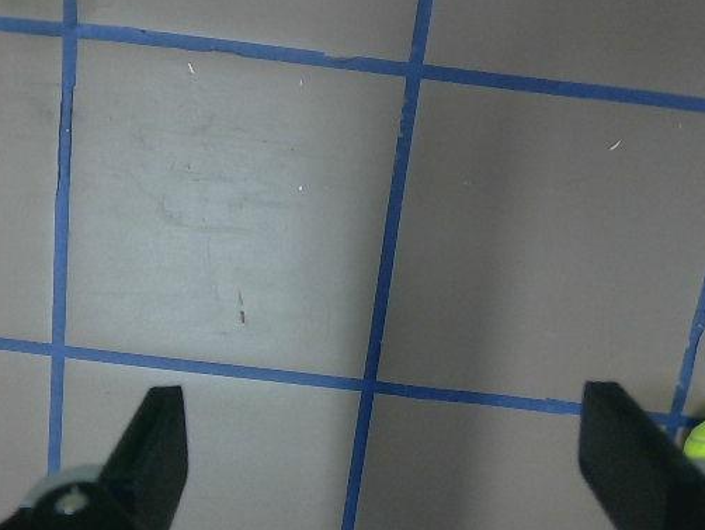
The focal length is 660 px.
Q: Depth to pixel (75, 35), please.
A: approx. 17.3 inches
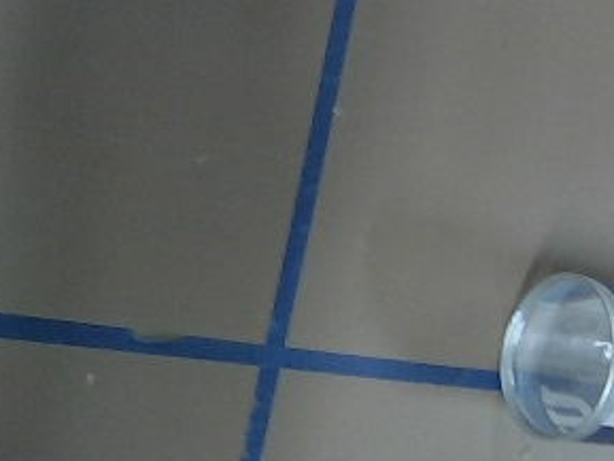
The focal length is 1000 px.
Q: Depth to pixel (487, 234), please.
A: approx. 18.5 inches
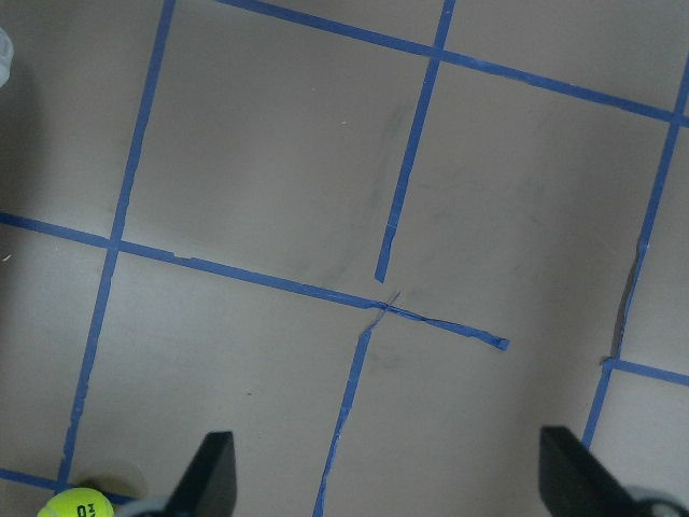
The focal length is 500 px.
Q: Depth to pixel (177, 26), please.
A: approx. 17.5 inches
